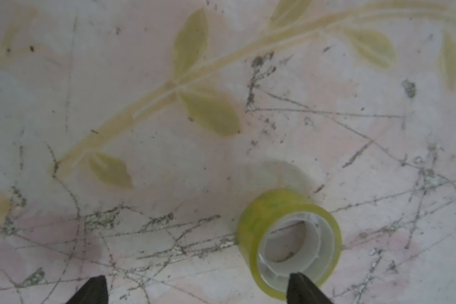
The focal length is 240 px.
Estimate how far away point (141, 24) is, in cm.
9.5
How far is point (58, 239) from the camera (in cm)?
10.5
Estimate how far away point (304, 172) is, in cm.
11.7
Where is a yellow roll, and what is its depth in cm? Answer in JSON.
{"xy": [282, 207], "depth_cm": 10.3}
